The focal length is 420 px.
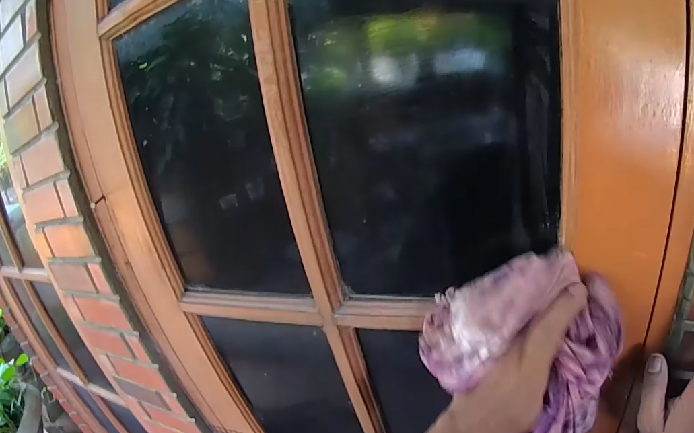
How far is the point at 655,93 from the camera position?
0.672 ft

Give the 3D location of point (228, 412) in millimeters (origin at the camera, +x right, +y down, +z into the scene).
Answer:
(-202, 293, 582)

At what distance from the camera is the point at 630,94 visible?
214 mm

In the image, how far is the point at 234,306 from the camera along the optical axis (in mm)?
454

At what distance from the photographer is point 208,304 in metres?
0.471

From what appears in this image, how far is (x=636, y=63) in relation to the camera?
0.203m

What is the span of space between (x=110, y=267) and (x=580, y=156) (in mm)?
554

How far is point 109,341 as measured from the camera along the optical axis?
0.589m

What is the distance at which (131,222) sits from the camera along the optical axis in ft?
1.488

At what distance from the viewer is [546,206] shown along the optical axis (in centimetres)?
28.4

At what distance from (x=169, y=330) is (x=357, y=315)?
30.8cm

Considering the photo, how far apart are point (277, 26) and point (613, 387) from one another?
432mm

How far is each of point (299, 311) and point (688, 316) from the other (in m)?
0.364

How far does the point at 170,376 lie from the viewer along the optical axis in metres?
0.569

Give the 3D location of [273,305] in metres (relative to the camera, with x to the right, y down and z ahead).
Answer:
(-0.080, 0.091, 0.432)

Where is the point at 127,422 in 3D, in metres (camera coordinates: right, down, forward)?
(-0.617, 0.492, 0.881)
